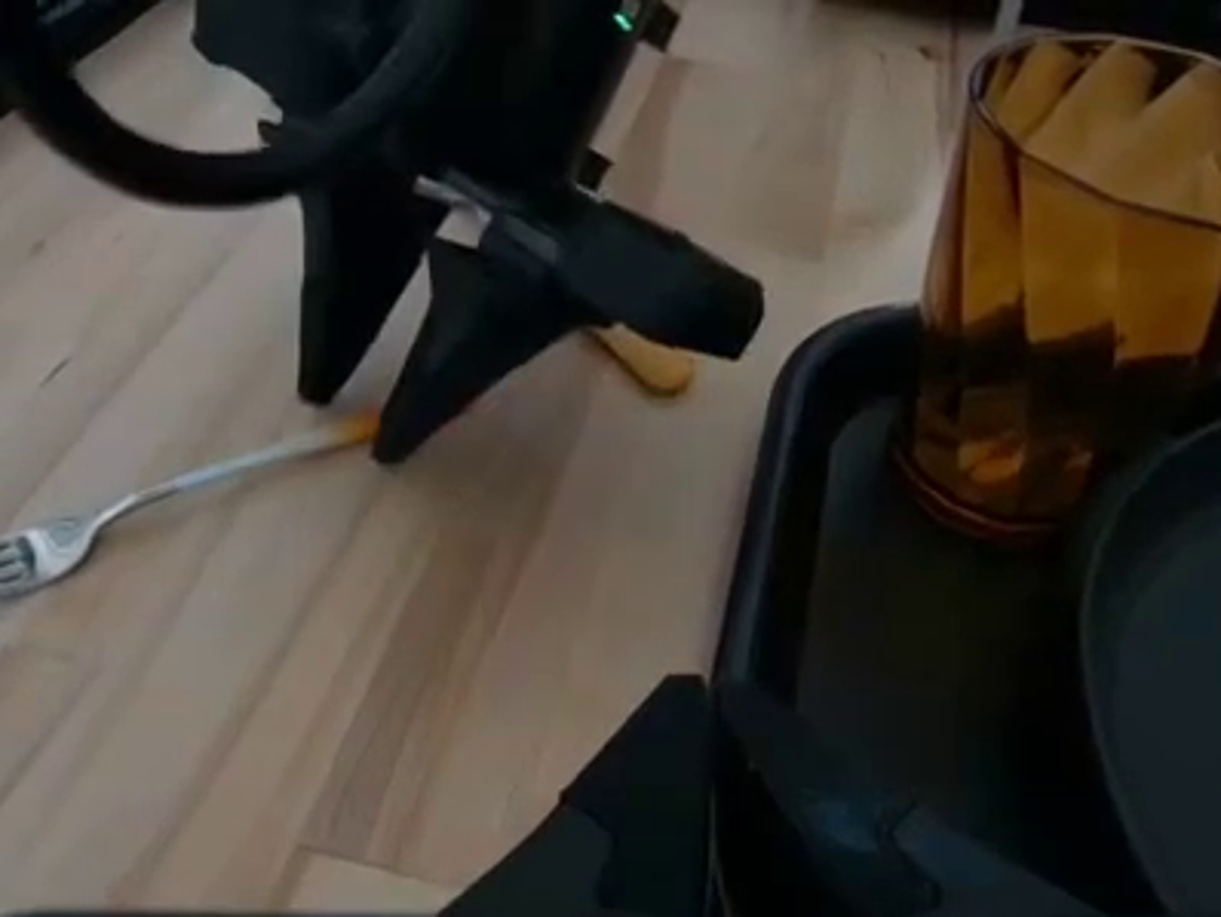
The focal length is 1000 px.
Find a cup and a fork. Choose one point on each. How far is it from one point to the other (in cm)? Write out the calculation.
Cup: at (1155, 182), depth ≈ 26.4 cm
Fork: at (7, 565), depth ≈ 26.4 cm
Difference in the image plane ≈ 32.4 cm
Depth difference = 26.4 − 26.4 = 0.0 cm
Distance = √(difference in the image plane² + depth difference²) = √(32.4² + 0.0²) = 32.4 cm
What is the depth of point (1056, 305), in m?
0.244
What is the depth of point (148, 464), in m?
0.293
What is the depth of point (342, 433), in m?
0.303
